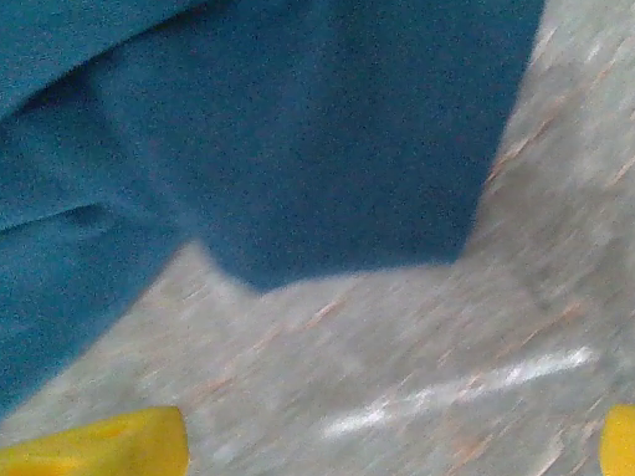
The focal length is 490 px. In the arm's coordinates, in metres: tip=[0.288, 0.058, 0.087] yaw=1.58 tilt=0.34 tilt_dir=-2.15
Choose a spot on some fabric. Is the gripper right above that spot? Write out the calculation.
Fabric: at (296, 112)
Where the gripper would land: (455, 296)
Gap right in the picture ≈ -0.045 m
Gap up in the picture ≈ 0.059 m
Picture right, in the arm's axes = (cos(yaw), sin(yaw)) = (cos(1.58), sin(1.58)) = (-0.009, 1.000)
Picture up, in the arm's axes = (-sin(yaw), cos(yaw)) = (-1.000, -0.009)
Move = gap right × picture right + gap up × picture up = -0.045 × (-0.009, 1.000) + 0.059 × (-1.000, -0.009) = (-0.059, -0.046) m
Target = tip + move = (0.288, 0.058) + (-0.059, -0.046) = (0.229, 0.012) m
Length of the move = √((-0.059)² + (-0.046)²) = 0.075 m
Lined up (within 0.02 m)? 0.075 ≥ 0.02, so no
